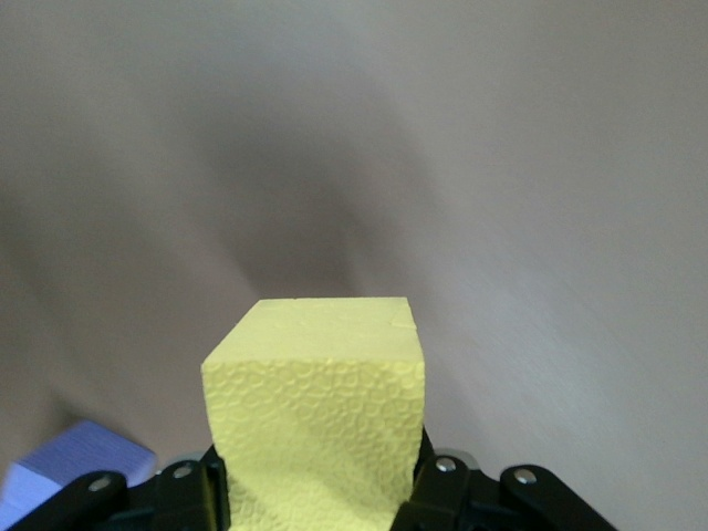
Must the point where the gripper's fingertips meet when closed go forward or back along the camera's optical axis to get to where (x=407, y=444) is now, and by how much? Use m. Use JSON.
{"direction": "back", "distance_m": 0.051}

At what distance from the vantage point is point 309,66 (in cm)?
26.5

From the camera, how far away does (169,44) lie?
0.901 ft

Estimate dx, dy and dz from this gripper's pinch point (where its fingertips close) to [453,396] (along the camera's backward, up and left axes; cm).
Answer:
(-11.0, -2.3, -7.2)

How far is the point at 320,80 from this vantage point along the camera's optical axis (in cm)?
26.5

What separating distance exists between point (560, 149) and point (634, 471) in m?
0.20

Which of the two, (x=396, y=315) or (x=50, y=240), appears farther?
(x=50, y=240)

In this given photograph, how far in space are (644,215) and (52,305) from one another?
39.5cm

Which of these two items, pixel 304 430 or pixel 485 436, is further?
pixel 485 436

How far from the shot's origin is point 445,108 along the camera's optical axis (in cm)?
25.7

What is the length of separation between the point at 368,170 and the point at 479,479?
19.5 centimetres

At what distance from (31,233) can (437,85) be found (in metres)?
0.29

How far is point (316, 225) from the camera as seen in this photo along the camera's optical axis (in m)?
0.27

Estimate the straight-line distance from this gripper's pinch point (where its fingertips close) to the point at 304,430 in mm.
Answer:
54

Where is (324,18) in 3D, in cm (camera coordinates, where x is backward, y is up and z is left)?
(-26.1, 15.3, 2.0)

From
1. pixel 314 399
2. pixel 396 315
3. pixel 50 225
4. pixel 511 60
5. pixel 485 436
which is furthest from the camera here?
pixel 50 225

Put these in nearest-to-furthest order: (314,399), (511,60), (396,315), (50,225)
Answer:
1. (314,399)
2. (396,315)
3. (511,60)
4. (50,225)

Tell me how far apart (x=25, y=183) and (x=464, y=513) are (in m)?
0.34

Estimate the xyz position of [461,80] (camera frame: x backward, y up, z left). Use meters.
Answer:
(-0.254, 0.112, -0.063)

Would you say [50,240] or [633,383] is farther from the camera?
[50,240]

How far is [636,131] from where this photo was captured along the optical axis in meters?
0.24

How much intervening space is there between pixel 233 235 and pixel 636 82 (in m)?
0.26

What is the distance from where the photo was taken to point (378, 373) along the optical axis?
109 millimetres

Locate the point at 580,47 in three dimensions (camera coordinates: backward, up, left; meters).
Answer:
(-0.244, 0.127, -0.129)

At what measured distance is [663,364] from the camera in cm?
25.6

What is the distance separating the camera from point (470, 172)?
25.9cm

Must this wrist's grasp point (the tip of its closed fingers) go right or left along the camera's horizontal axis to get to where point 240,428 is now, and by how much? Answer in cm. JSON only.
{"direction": "left", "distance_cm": 2.0}
